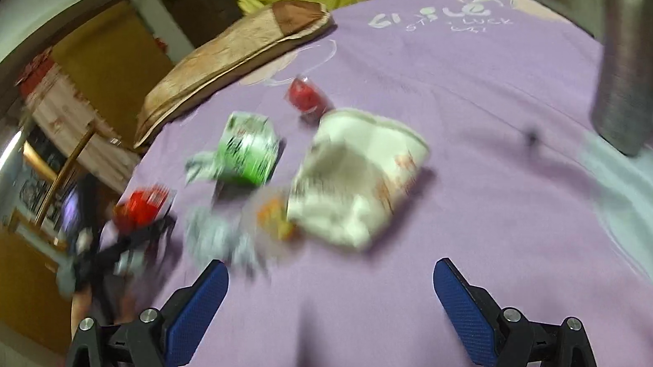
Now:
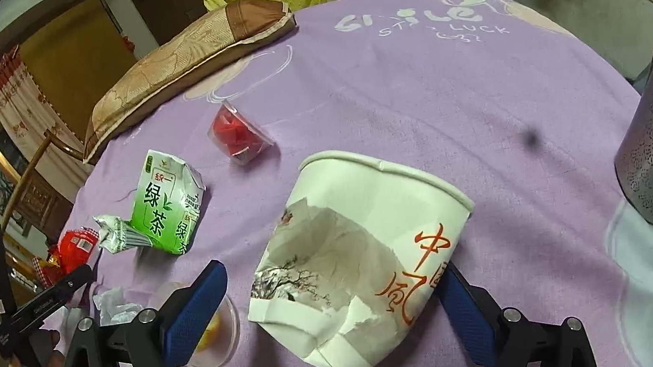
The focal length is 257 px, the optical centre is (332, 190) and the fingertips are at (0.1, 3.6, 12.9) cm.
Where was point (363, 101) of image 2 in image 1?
[396, 76]
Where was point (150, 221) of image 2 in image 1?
[231, 165]
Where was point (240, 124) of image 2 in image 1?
[310, 91]
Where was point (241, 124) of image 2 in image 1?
[312, 91]
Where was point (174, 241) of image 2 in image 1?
[256, 176]
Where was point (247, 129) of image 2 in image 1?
[316, 95]
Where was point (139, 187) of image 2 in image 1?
[220, 143]
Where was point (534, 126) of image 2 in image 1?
[523, 87]
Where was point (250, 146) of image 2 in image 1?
[317, 107]
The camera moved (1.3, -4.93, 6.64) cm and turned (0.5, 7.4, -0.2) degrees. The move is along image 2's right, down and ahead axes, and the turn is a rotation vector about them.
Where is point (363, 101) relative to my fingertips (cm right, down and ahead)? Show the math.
Same point in image 1: (396, 76)
Lens distortion: too large to triangulate
Estimated depth ≈ 19.9 cm
Right of the camera ≈ 2.5 cm
Down from the camera ≈ -7.2 cm
Offset = (right, down, depth) − fingertips = (2.5, -7.2, 19.9) − (0.1, 3.6, 12.9) = (2.4, -10.8, 7.0) cm
If I closed now, would that point be between the fingertips? no
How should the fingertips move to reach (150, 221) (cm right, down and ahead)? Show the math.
Same point in image 1: (231, 165)
Lens distortion: too large to triangulate
Estimated depth ≈ 15.7 cm
Right of the camera ≈ -13.7 cm
Down from the camera ≈ 2.4 cm
Offset = (right, down, depth) − fingertips = (-13.7, 2.4, 15.7) − (0.1, 3.6, 12.9) = (-13.8, -1.2, 2.8) cm
If I closed now, would that point be between the fingertips? no
